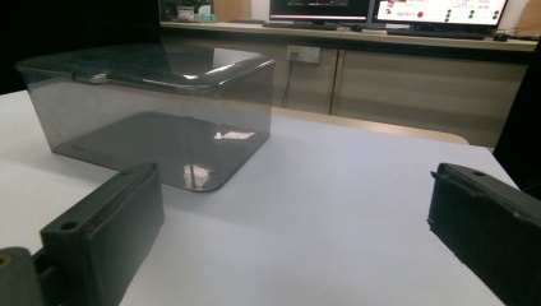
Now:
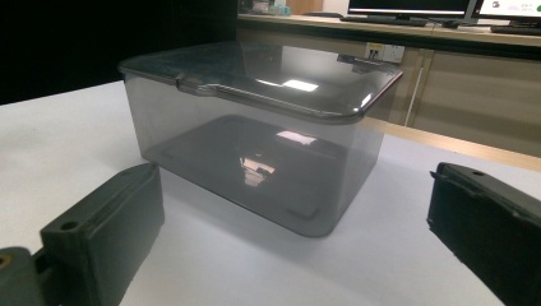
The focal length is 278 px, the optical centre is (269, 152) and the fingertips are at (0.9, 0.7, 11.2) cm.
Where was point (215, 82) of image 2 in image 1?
[106, 72]
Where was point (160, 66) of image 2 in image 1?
[57, 63]
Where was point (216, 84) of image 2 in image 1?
[106, 74]
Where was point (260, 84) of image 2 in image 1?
[143, 71]
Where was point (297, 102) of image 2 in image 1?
[169, 81]
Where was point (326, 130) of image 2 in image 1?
[197, 103]
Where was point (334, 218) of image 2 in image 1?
[223, 176]
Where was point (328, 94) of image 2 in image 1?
[198, 73]
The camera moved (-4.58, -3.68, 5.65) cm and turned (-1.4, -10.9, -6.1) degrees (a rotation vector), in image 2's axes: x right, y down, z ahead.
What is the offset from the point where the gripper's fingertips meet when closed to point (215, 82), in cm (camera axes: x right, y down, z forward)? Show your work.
In image 1: (106, 72)
Lens distortion: small
With the camera's turn undone = (106, 72) rotated by (1.4, 10.9, 6.1) degrees = (178, 59)
Shift in x = 178 − 215 = -37 px
Pixels from centre = 178 − 269 = -91 px
Depth = (focal length × move right − pixels from centre × move ahead) ÷ shift = (278 × (-4.58) − (-91) × 5.65) ÷ (-37) = (-1273.24 − (-514.15)) ÷ (-37) = -759.09 ÷ (-37) = 20.5 cm
Right of the camera = (x − centre x) × depth ÷ focal length = (215 − 269) × 20.5 ÷ 278 = -4.0 cm
Down from the camera = (y − centre y) × depth ÷ focal length = (82 − 152) × 20.5 ÷ 278 = -5.2 cm
Offset = (right, down, depth) − fingertips = (-4.0, -5.2, 20.5) − (0.9, 0.7, 11.2) = (-4.9, -5.9, 9.3) cm
Would closing now pinch that exact spot? no
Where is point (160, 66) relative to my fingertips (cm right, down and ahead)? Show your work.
In image 1: (57, 63)
Lens distortion: small, but there's too little parallax to triangulate reliably
Depth by eye ≈ 23.5 cm
Right of the camera = (x − centre x) × depth ÷ focal length = (160 − 269) × 23.5 ÷ 278 = -9.2 cm
Down from the camera = (y − centre y) × depth ÷ focal length = (66 − 152) × 23.5 ÷ 278 = -7.3 cm
Offset = (right, down, depth) − fingertips = (-9.2, -7.3, 23.5) − (0.9, 0.7, 11.2) = (-10.1, -8.0, 12.3) cm
Would closing now pinch that exact spot? no
